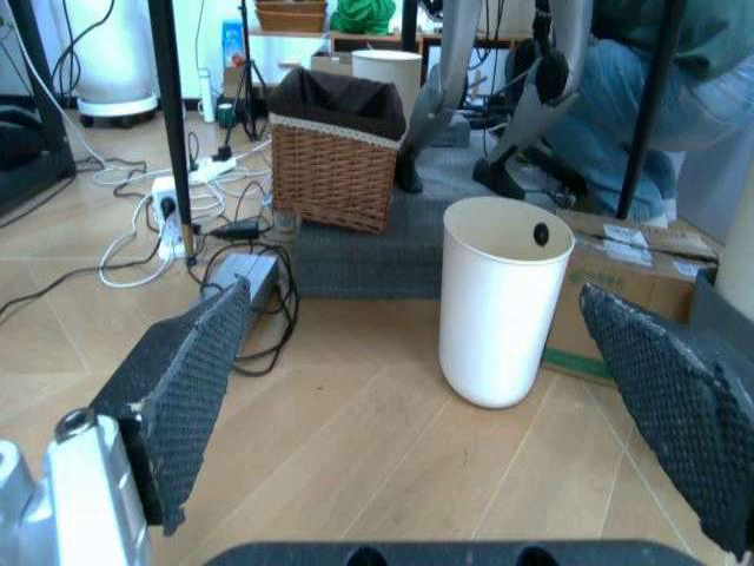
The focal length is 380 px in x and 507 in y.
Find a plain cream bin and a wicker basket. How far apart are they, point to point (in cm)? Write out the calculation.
Plain cream bin: pixel (501, 277), depth ≈ 60.4 cm
Wicker basket: pixel (333, 171), depth ≈ 93.1 cm
Gap in the image plane ≈ 36.0 cm
Depth gap = 93.1 - 60.4 = 32.7 cm
Total distance = sqrt(gap in the image plane^2 + depth gap^2) = sqrt(36.0^2 + 32.7^2) = 48.6 cm
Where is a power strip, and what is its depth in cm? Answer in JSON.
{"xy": [163, 188], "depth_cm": 105.7}
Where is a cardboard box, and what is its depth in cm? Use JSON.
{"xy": [645, 264], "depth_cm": 71.7}
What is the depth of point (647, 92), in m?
0.936
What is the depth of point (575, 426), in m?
0.717
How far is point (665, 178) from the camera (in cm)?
131.2
